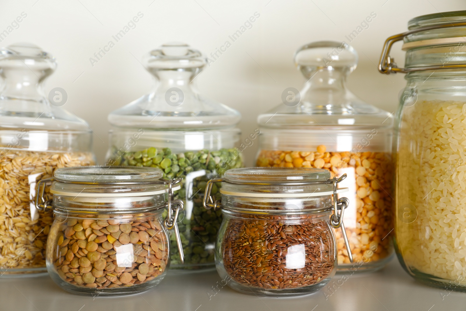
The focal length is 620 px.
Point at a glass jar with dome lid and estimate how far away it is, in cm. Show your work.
Position in the image: (336, 147)
Edges: (299, 48), (381, 266)
Size in pixels = √((381 - 299)² + (266 - 48)²) = 233 px
Actual size ≈ 19.0 cm
Depth = focal length · actual size / size in pixels = 620 · 19.0 / 233 = 50.6 cm
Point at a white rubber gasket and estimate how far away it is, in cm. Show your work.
Position in the image: (114, 194)
Edges: (51, 193), (181, 187)
Size in pixels = √((181 - 51)² + (193 - 187)²) = 130 px
Actual size ≈ 9.2 cm
Depth = focal length · actual size / size in pixels = 620 · 9.2 / 130 = 43.9 cm
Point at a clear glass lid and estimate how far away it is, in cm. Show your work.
Position in the image: (174, 95)
Edges: (111, 112), (238, 112)
Size in pixels = 238 - 111 = 127 px
Actual size ≈ 10.6 cm
Depth = focal length · actual size / size in pixels = 620 · 10.6 / 127 = 51.7 cm
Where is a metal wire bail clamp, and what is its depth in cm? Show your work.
Position in the image: (339, 217)
Edges: (334, 177), (349, 261)
Size in pixels = √((349 - 334)² + (261 - 177)²) = 85 px
Actual size ≈ 6.4 cm
Depth = focal length · actual size / size in pixels = 620 · 6.4 / 85 = 46.7 cm
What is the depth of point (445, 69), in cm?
47.0
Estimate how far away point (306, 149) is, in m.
0.506
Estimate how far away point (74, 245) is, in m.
0.434
